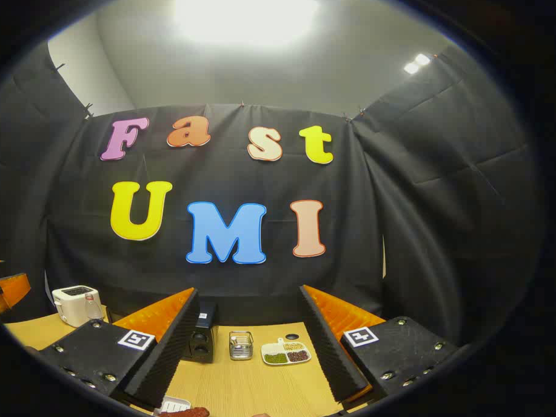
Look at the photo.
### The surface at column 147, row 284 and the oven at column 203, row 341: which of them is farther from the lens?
The surface at column 147, row 284.

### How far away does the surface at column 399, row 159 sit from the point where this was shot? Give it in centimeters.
The camera is 74.9 centimeters from the surface at column 399, row 159.

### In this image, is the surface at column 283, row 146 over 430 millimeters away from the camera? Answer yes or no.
Yes.

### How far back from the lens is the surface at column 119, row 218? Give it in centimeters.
66.1 centimeters.

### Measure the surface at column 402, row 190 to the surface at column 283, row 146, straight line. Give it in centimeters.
Close to 60.9 centimeters.

